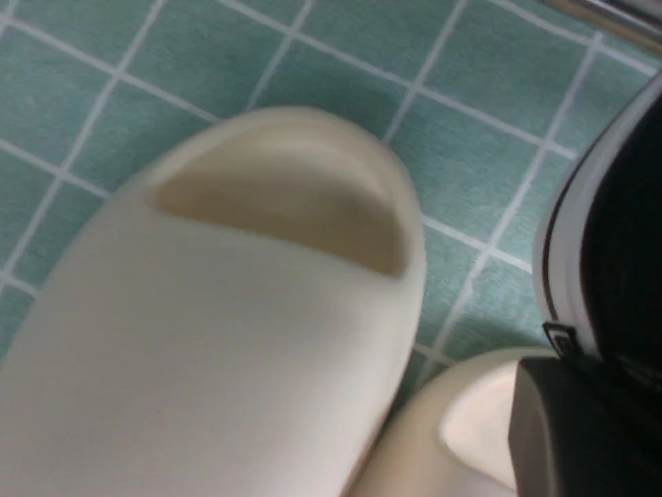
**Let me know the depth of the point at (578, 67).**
I'd say 0.214 m.

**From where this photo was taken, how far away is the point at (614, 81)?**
Close to 0.213 m.

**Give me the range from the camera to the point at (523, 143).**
Its depth is about 0.211 m.

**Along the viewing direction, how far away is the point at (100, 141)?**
I'd estimate 0.211 m.

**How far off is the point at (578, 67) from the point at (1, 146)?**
Straight line: 0.199 m.

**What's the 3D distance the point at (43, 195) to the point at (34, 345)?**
~0.075 m

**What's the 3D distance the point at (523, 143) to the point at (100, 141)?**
~0.142 m

